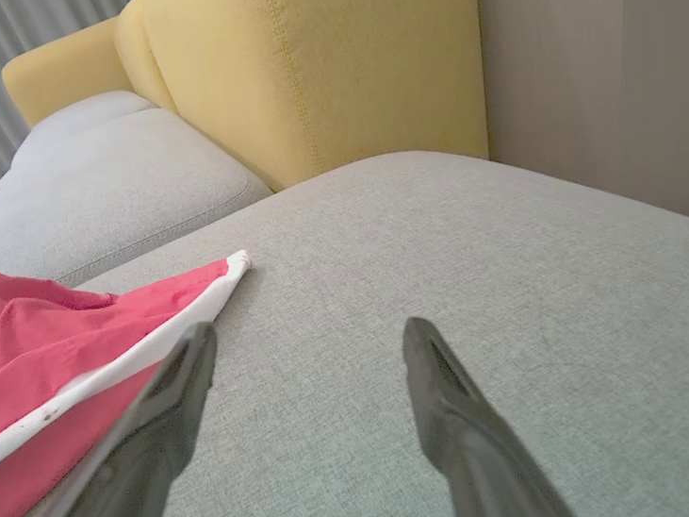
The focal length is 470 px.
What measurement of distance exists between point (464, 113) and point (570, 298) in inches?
19.70

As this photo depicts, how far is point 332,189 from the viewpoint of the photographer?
17.60 inches

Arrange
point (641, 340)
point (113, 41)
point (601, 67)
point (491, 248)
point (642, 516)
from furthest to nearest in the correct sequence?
point (113, 41)
point (601, 67)
point (491, 248)
point (641, 340)
point (642, 516)

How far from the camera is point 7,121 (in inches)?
114.14

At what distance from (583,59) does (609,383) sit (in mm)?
505

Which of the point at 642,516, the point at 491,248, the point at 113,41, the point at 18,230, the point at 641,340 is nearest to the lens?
the point at 642,516

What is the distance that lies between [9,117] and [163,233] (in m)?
3.163

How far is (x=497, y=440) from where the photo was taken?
0.075 metres

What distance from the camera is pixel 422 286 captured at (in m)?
0.276

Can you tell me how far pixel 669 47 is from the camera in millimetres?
573

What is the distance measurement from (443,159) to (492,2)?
1.006 ft

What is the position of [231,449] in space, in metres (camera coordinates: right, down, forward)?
(-0.052, 0.087, 0.202)

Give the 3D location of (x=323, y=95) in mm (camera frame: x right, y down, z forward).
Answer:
(-27, -201, 593)

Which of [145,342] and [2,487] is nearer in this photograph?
[2,487]

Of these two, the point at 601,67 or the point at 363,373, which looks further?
the point at 601,67

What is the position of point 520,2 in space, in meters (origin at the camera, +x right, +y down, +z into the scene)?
(0.217, -0.316, 0.617)

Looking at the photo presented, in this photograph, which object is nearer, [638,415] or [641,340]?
[638,415]

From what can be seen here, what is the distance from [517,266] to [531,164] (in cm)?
48.7

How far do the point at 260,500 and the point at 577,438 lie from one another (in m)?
0.129

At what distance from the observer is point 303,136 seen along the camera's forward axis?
0.621 metres

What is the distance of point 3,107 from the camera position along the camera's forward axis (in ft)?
9.417

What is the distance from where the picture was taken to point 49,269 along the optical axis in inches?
21.60

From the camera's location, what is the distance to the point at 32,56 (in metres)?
2.300
